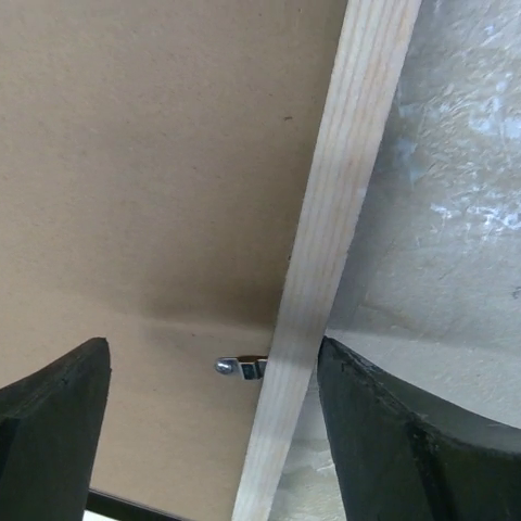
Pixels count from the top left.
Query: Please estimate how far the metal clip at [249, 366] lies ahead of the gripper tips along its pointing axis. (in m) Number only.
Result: 0.010
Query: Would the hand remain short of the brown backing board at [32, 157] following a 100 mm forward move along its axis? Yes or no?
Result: No.
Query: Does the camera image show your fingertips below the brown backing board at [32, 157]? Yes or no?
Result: Yes.
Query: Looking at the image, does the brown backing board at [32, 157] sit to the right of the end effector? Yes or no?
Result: No.
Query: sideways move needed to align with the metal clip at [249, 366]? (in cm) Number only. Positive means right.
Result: 1.3
